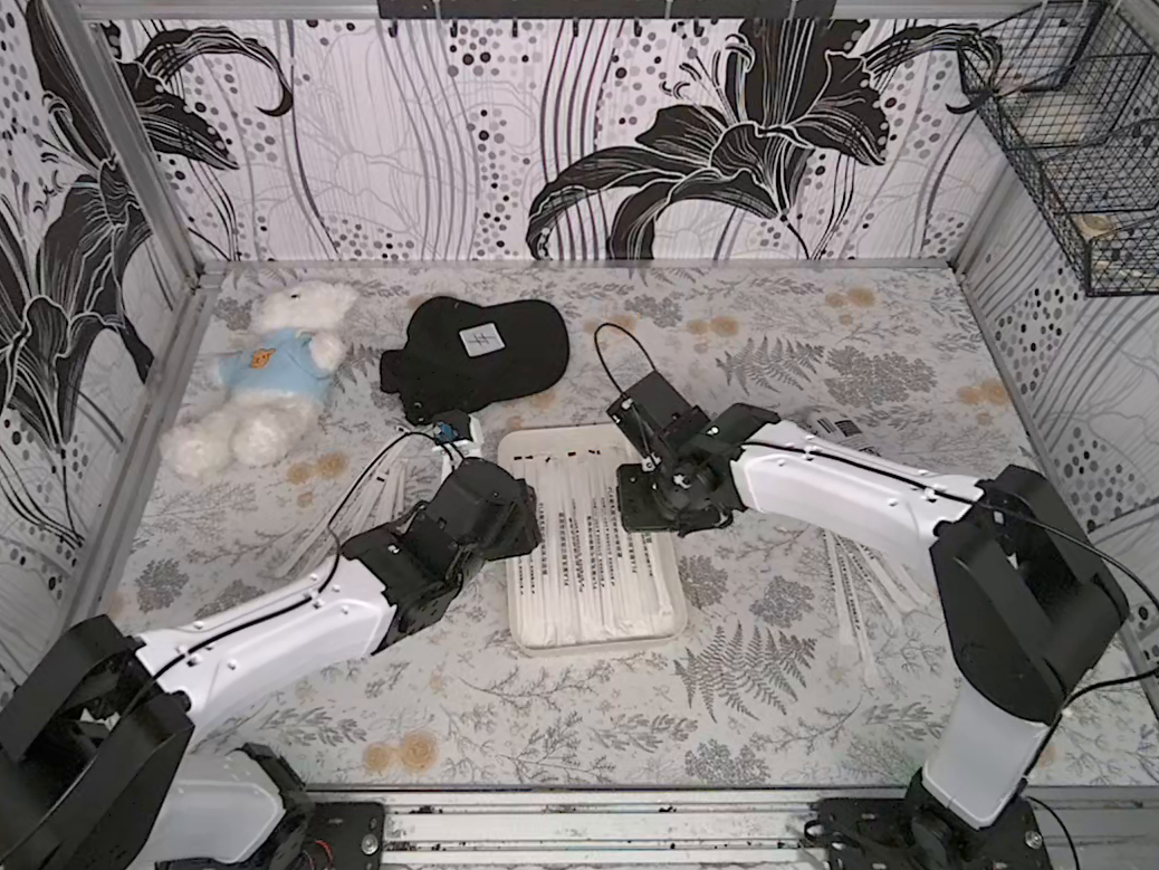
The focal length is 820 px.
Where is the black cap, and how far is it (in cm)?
(456, 355), 108.7 cm
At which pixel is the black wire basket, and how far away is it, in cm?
(1145, 150), 90.6 cm
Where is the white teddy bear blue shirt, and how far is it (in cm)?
(276, 380), 101.8 cm
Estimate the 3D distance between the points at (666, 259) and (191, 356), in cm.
71.5
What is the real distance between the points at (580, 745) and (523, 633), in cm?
12.4
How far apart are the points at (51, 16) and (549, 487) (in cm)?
78.8
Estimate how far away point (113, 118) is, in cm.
104.3
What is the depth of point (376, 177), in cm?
116.0
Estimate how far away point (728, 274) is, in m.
1.238
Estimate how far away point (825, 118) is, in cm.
109.7
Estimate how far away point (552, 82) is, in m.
1.056
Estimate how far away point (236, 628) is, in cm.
50.4
